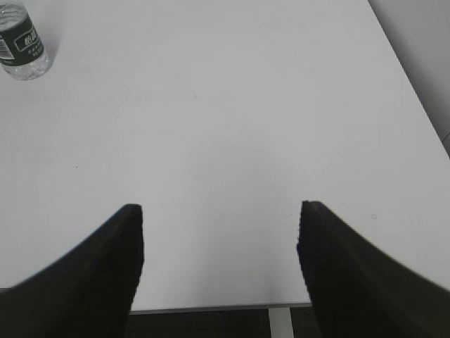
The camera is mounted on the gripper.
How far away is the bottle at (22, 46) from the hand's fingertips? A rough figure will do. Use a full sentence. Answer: The gap between the jaw tips and the bottle at (22, 46) is about 43 cm.
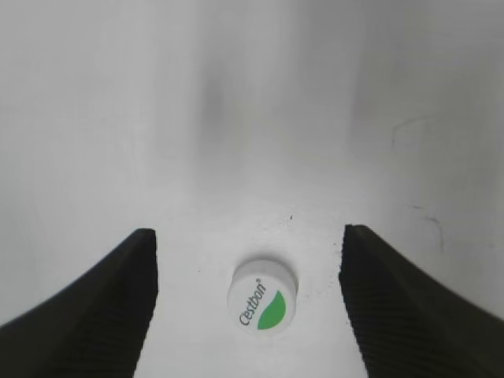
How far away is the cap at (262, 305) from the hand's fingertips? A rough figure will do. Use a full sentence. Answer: The gap between the jaw tips and the cap at (262, 305) is about 6 cm.
